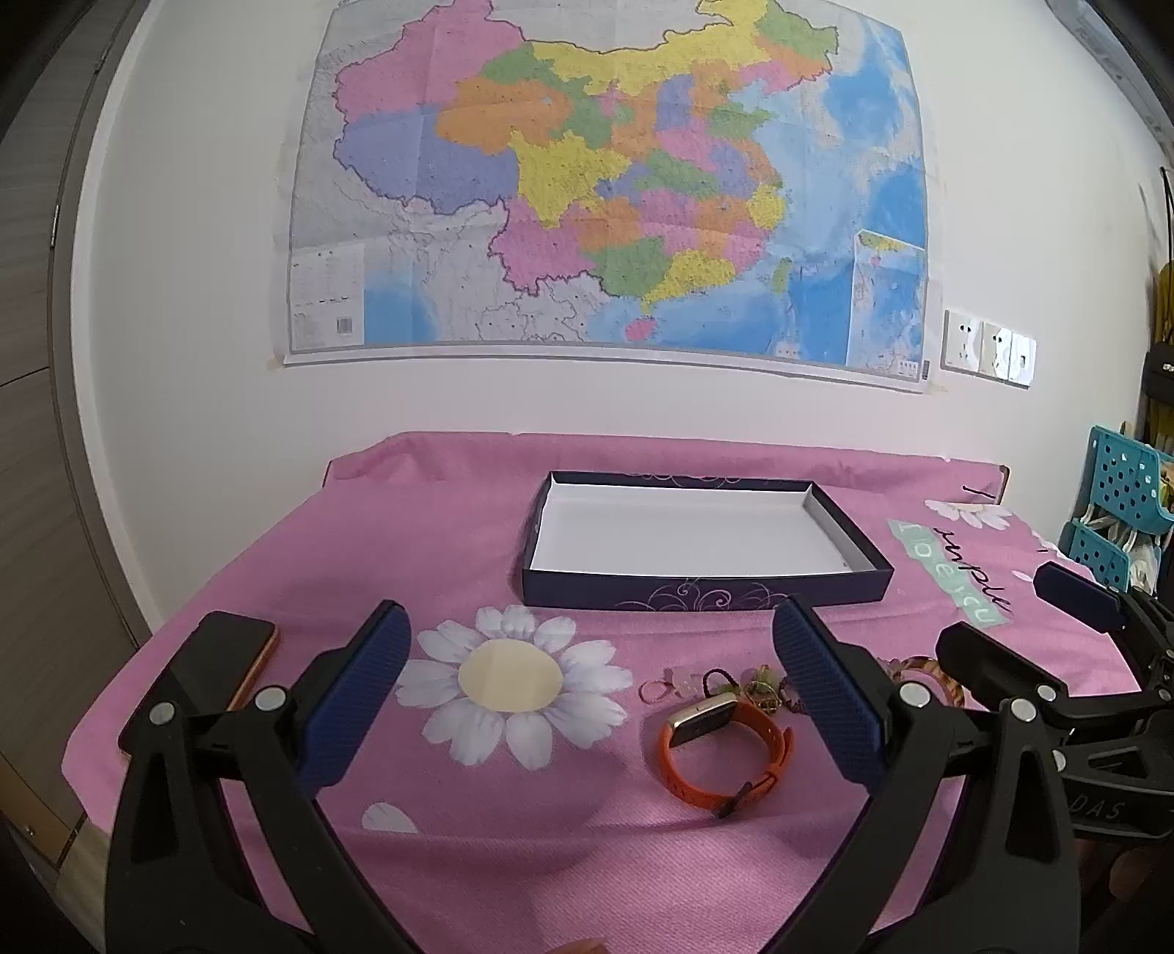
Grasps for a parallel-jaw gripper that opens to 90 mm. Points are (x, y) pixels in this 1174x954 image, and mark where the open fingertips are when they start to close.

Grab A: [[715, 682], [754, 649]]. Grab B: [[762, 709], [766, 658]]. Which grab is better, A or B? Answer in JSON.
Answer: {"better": "B", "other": "misses"}

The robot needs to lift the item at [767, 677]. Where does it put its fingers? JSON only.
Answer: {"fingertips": [[763, 660], [764, 706]]}

